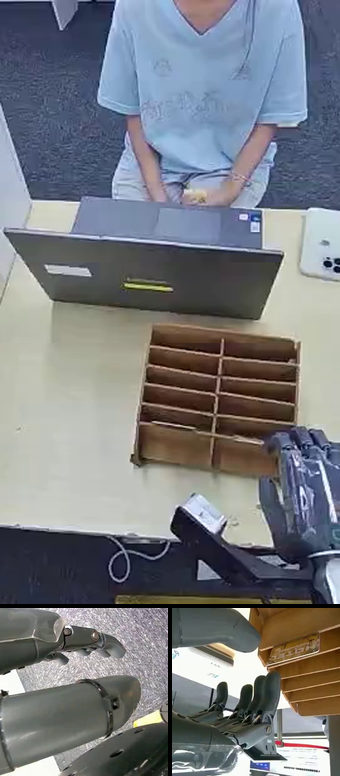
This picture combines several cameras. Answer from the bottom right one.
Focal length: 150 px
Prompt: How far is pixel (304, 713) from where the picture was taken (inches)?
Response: 9.9 inches

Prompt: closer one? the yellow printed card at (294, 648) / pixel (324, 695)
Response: the yellow printed card at (294, 648)

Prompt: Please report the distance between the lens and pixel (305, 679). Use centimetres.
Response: 21.6 centimetres

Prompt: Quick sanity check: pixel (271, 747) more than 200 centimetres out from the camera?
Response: no

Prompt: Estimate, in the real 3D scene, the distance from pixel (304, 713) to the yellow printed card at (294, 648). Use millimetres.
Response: 134 millimetres

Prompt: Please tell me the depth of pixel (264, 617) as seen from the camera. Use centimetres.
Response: 19.5 centimetres

